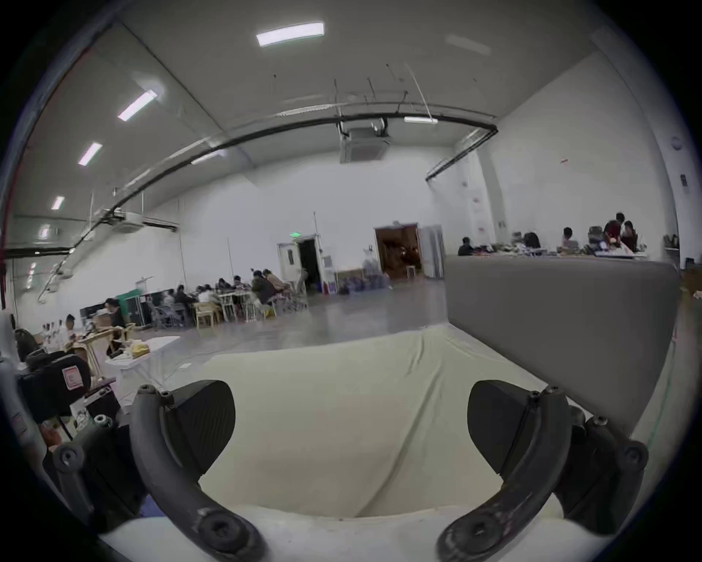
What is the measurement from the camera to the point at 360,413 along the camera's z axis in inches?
28.74

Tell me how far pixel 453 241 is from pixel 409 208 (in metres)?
2.178

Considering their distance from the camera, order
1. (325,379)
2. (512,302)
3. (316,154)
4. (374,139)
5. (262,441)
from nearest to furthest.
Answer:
(262,441) → (512,302) → (325,379) → (374,139) → (316,154)

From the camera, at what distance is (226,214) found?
6.785 meters

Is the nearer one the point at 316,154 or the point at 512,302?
the point at 512,302

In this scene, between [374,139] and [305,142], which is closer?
[374,139]

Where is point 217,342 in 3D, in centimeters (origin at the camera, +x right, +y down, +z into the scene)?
(-264.6, 121.2, 345.8)

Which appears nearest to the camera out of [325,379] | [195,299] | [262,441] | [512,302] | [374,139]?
[262,441]

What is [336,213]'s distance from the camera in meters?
7.111

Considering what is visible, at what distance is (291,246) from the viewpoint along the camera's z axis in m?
7.176

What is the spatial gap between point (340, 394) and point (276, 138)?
7.017 meters

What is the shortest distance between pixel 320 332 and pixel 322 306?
1.996 meters

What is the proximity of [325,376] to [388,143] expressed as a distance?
4.300m

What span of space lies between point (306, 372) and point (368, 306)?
375.4cm

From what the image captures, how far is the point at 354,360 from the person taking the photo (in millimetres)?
1224

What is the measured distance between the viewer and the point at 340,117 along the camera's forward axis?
3.023m

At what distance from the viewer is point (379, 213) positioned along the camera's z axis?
7.195m

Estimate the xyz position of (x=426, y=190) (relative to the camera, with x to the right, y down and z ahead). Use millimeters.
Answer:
(2910, -3516, 7188)

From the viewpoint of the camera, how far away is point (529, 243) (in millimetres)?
4114

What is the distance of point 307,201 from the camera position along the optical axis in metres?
6.981

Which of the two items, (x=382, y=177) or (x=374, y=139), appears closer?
(x=374, y=139)

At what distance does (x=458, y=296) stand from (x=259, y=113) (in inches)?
234.15

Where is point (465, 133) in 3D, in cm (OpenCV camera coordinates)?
(424.8, -545.0, 563.1)
